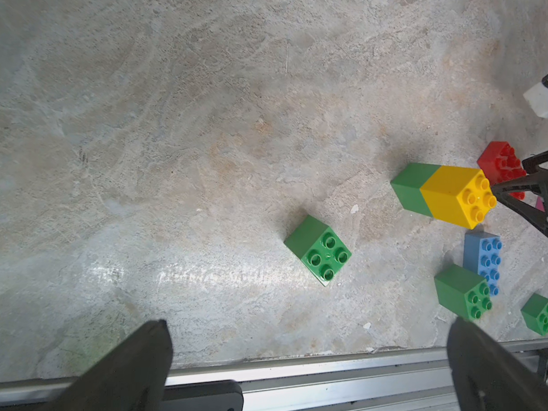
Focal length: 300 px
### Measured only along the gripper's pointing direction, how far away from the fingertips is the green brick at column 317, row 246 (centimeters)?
roughly 10.6 cm

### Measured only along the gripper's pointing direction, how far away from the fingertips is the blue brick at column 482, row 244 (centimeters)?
roughly 18.2 cm

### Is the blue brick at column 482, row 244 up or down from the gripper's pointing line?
down

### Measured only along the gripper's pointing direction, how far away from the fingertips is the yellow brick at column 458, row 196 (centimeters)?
roughly 12.1 cm

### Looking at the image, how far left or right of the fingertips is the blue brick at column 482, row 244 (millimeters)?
181 mm right

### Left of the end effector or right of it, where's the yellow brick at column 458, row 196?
right

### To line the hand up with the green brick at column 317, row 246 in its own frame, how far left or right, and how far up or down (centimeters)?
0.6 cm right and 6.1 cm down

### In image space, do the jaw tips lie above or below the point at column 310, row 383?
above

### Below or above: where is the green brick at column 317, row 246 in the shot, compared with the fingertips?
above

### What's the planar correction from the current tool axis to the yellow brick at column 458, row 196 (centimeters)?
10.8 cm right and 3.1 cm down

